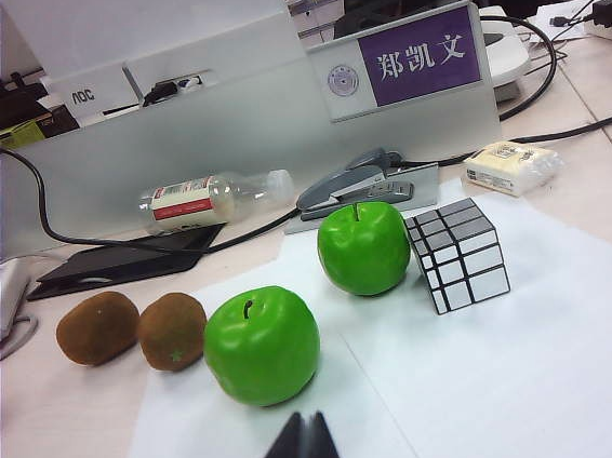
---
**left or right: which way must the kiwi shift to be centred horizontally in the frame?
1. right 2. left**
1

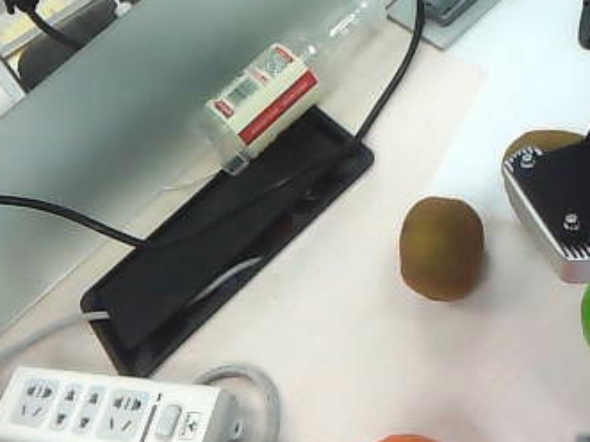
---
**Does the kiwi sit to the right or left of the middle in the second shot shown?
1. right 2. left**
1

